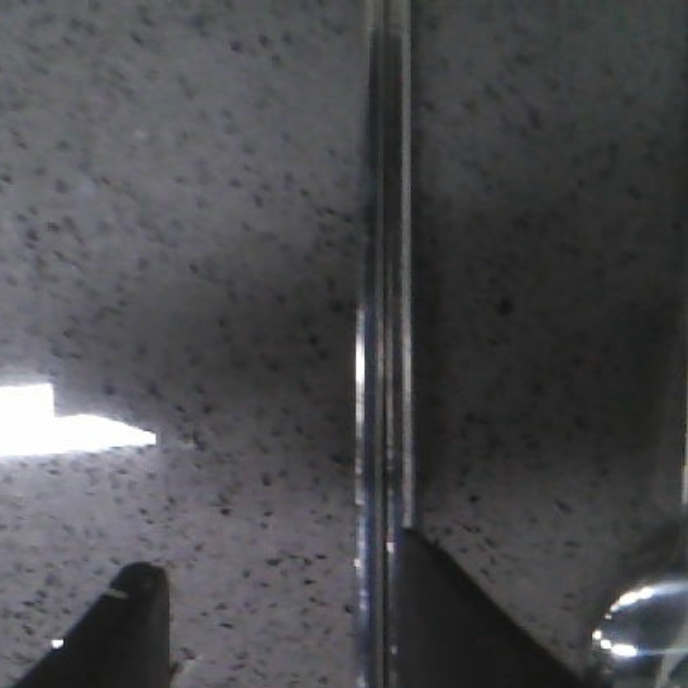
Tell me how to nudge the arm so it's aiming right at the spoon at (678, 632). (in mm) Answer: Right by 86 millimetres and down by 44 millimetres.
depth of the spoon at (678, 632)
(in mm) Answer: Around 186 millimetres.
